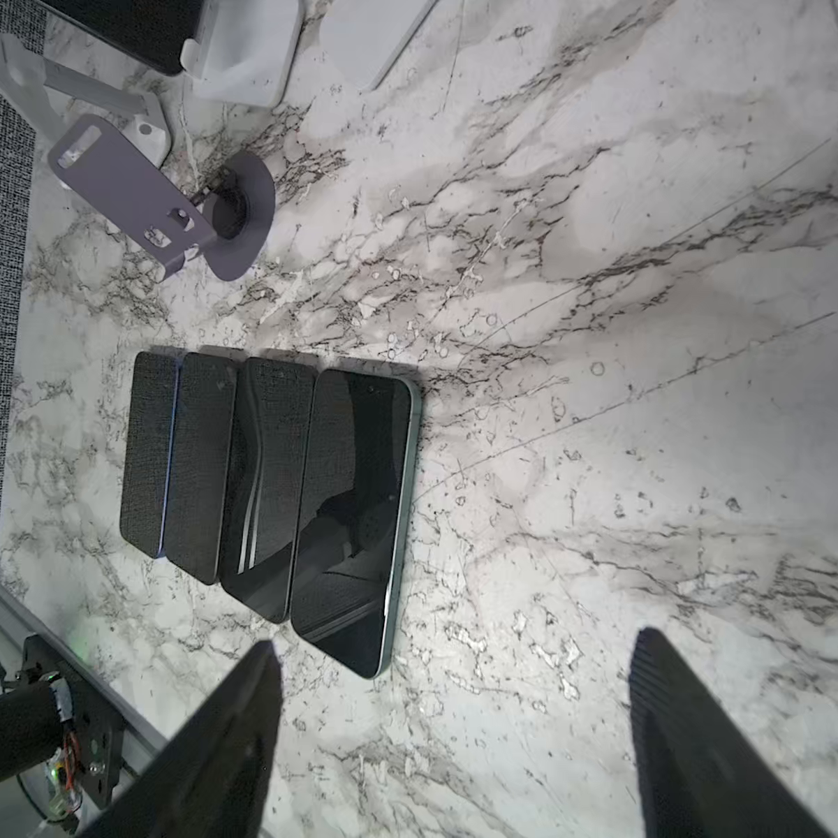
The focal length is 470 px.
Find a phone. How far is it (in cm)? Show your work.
Pixel: (369, 408)
Edge pixels: (336, 659), (371, 375)
Apparent size = √((371 − 336)² + (659 − 375)²) = 286 px
Actual size ≈ 14.4 cm
Depth = focal length × actual size ÷ apparent size = 470 × 14.4 ÷ 286 = 23.7 cm
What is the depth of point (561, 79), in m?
0.207
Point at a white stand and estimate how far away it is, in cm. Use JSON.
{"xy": [19, 74], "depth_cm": 31.8}
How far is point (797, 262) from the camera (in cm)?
15.8
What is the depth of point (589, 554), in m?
0.190
